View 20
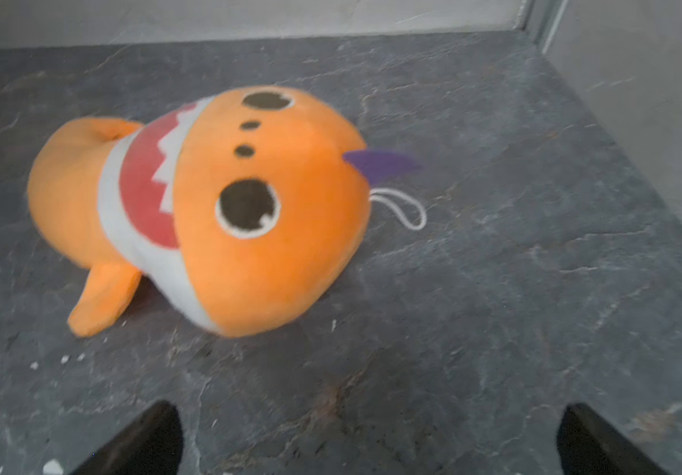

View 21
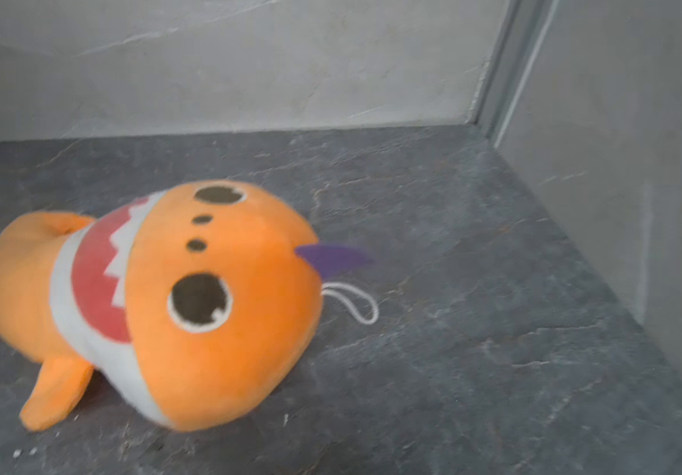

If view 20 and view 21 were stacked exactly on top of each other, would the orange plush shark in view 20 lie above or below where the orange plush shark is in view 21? above
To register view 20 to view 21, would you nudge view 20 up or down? down
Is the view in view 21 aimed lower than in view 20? no
